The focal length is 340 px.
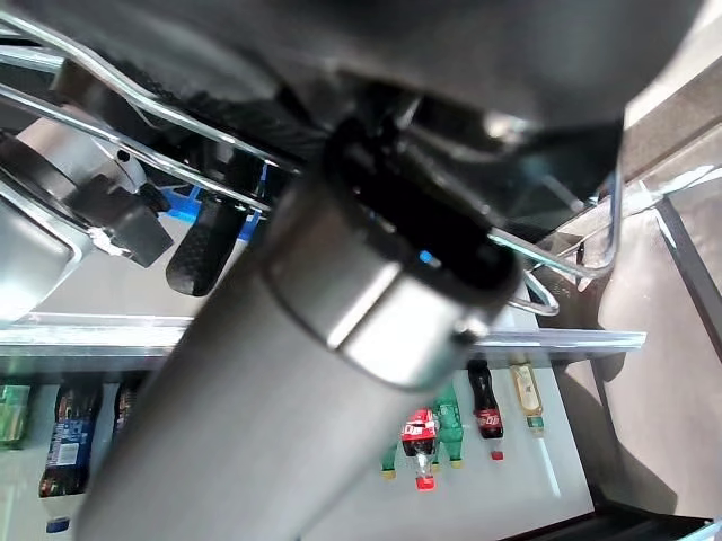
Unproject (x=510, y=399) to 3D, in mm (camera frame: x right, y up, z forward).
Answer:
(401, -321, 930)

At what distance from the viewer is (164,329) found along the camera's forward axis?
18.12 inches

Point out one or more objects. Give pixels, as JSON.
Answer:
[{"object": "handles", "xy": [566, 264]}]

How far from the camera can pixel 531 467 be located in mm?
869

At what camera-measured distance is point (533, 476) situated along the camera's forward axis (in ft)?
2.819

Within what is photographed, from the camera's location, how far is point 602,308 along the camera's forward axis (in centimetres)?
111.0

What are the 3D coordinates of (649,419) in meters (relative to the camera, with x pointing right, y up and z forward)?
(0.833, -0.403, 0.977)

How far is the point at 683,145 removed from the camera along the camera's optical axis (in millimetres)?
797

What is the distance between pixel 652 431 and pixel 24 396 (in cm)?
148.4

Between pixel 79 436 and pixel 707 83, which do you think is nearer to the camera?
pixel 79 436

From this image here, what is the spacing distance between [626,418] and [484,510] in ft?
1.956

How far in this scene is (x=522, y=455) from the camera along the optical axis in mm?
874

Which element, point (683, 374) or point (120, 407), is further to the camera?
point (683, 374)

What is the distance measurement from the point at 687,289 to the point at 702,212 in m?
0.208

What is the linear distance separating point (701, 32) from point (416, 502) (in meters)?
1.185

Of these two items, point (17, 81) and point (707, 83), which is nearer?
point (17, 81)

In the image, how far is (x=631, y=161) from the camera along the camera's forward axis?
0.905 metres

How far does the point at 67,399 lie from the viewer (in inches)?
21.95
